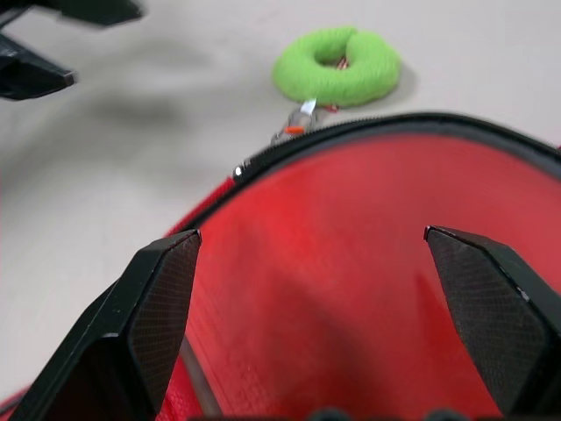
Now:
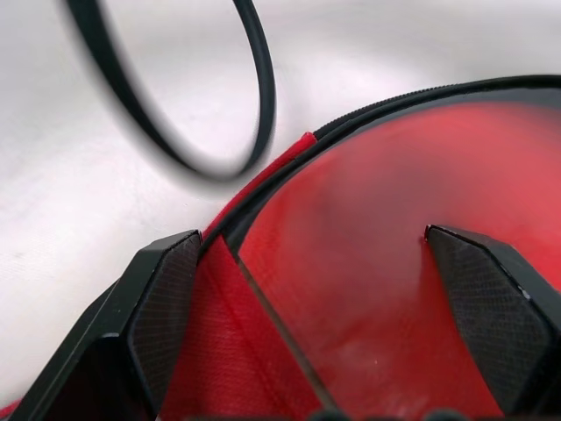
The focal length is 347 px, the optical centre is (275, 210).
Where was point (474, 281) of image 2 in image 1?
on the gripper
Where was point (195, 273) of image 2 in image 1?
on the gripper
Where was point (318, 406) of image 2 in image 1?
on the gripper
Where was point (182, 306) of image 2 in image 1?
on the gripper
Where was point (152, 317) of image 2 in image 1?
on the gripper
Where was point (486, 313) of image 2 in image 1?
on the gripper
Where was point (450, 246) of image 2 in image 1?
on the gripper
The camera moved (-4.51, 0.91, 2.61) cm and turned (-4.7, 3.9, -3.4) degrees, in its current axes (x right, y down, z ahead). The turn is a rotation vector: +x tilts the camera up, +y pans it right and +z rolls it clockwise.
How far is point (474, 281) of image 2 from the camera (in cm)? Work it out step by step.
Match in image 1: it moves with the camera, so can't triangulate
Depth by eye ~ 7.9 cm
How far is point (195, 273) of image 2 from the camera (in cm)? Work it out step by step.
Match in image 1: it moves with the camera, so can't triangulate
Depth by eye ~ 9.5 cm
